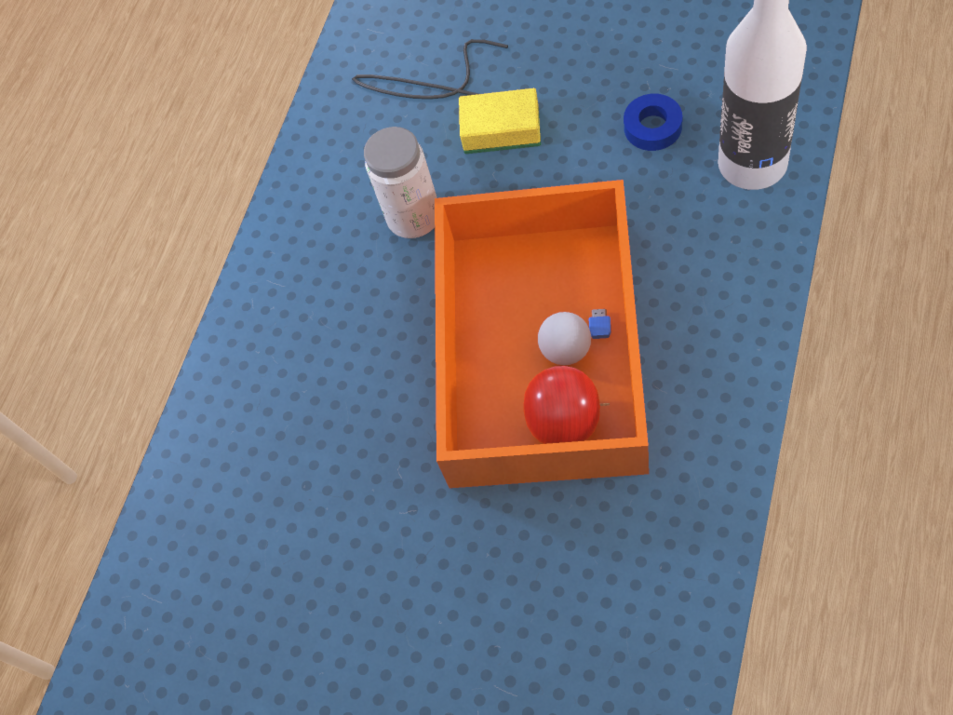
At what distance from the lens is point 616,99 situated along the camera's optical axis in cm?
136.8

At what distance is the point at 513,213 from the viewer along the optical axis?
126.3 centimetres

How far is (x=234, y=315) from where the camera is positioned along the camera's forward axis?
1.310m

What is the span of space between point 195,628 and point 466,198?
518 millimetres

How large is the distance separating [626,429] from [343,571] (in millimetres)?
315

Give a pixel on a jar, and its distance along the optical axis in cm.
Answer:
(401, 182), 122.1 cm

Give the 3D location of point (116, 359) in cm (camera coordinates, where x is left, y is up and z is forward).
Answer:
(74.4, -0.5, 242.8)

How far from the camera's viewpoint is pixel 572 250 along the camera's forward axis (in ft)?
4.206

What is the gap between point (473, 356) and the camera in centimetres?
124.2

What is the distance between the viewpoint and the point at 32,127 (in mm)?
2746

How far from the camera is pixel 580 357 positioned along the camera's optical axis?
47.02 inches

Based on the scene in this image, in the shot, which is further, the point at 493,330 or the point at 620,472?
the point at 493,330

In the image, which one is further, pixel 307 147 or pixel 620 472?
pixel 307 147

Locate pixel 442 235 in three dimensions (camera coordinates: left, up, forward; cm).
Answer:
(3.6, 12.8, 122.9)

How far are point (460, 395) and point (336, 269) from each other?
0.218 metres

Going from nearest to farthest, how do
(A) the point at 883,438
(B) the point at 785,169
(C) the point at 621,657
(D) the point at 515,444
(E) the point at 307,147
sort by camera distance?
(C) the point at 621,657 → (D) the point at 515,444 → (B) the point at 785,169 → (E) the point at 307,147 → (A) the point at 883,438

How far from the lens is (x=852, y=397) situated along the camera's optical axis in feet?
7.106

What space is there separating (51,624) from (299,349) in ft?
3.943
